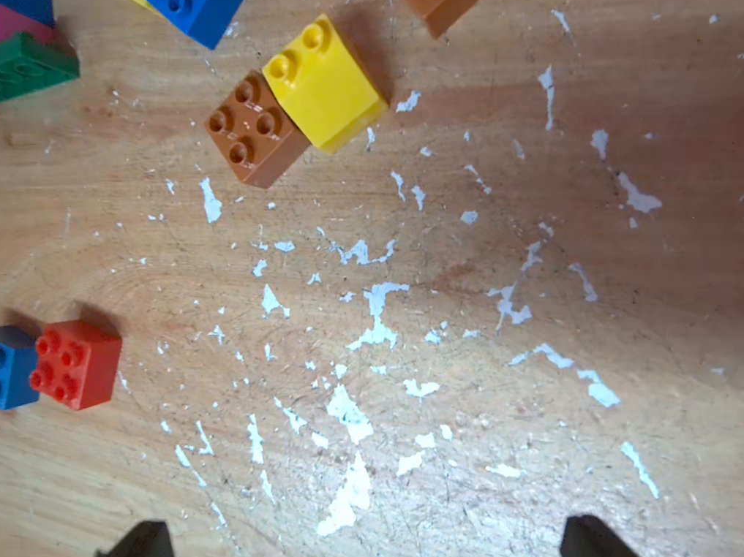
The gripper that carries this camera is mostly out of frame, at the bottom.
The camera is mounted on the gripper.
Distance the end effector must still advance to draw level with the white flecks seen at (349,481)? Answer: Roughly 8.6 cm.
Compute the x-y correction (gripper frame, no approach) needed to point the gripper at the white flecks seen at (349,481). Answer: Left: 0.8 cm, down: 8.2 cm.
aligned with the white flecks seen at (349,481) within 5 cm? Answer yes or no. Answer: No
